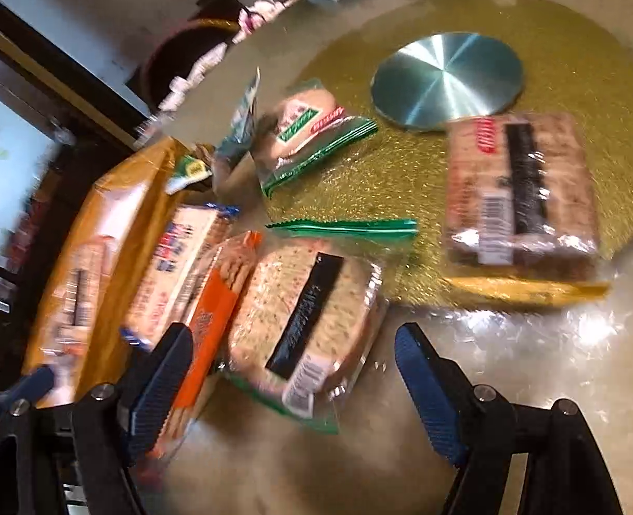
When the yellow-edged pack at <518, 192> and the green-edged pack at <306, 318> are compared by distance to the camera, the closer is the yellow-edged pack.
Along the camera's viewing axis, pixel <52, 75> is 93.8 cm out.
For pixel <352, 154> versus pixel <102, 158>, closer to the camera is pixel <352, 154>.
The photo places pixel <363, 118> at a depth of 18.7 cm.
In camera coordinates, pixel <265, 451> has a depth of 16.8 cm.
